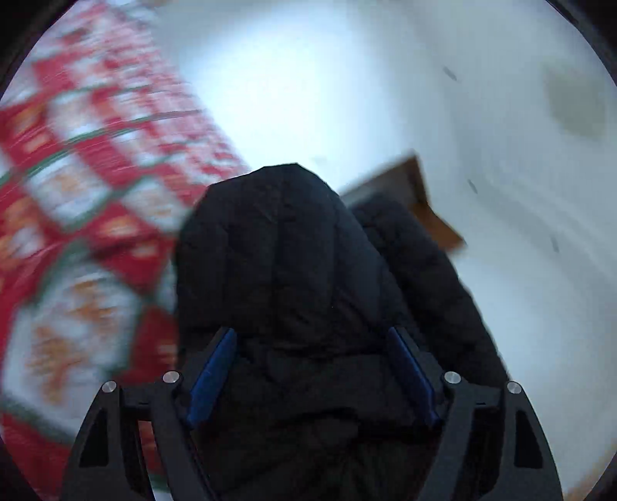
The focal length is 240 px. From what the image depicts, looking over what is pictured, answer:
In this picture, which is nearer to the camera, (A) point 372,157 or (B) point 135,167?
(B) point 135,167

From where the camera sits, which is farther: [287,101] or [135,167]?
[287,101]

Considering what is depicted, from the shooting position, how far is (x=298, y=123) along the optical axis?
1748 millimetres

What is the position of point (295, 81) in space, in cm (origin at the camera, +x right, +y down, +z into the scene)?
(-12.7, -148.0, 148.9)

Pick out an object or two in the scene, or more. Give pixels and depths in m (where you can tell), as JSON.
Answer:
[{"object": "black quilted puffer jacket", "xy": [278, 246]}, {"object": "white wall", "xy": [347, 77], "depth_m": 1.551}]

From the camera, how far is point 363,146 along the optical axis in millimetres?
2025

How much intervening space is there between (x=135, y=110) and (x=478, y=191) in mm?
3294

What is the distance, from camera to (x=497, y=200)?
2114 mm

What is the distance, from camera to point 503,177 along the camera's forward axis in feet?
5.91

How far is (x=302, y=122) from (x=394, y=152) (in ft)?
3.27

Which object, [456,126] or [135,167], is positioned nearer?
[135,167]

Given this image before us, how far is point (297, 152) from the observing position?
191.7 centimetres

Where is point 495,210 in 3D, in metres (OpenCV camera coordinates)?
(2.276, -0.680, 2.246)

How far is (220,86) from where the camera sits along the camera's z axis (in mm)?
1347

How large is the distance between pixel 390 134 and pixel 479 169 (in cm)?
121.2

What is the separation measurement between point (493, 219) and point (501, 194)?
1.126 ft

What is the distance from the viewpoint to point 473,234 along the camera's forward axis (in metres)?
2.23

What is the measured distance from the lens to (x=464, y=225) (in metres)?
2.35
